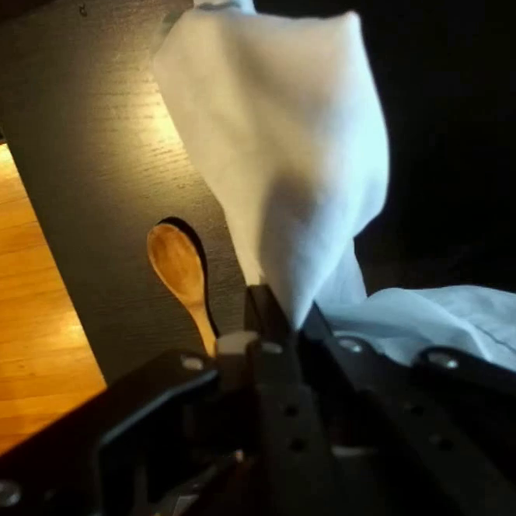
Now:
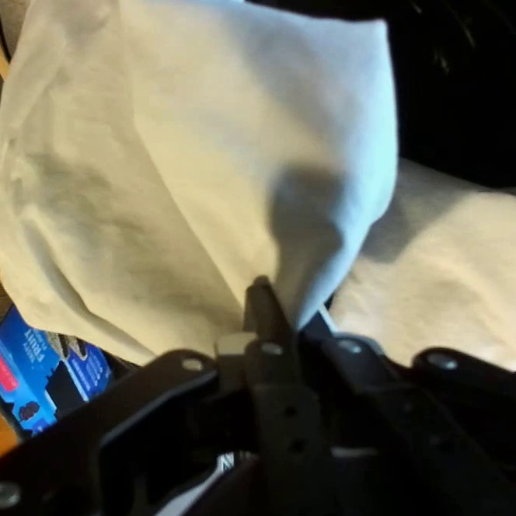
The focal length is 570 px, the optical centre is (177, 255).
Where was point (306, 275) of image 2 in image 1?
moved
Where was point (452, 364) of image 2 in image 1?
on the gripper
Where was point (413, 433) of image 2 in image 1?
on the gripper
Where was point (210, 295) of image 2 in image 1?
out of view
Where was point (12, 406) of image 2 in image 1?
out of view
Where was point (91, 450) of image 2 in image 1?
on the gripper
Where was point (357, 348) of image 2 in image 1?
on the gripper
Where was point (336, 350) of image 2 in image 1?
on the gripper
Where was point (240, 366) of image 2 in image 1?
on the gripper
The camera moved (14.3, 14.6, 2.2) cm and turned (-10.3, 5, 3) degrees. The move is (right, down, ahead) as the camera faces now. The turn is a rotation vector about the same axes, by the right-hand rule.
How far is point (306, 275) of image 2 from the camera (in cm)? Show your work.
Match in image 1: it moved, so can't triangulate
Depth by eye ≈ 15.8 cm
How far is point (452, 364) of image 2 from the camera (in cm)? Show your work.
Match in image 1: it moves with the camera, so can't triangulate
Depth by eye ≈ 11.9 cm
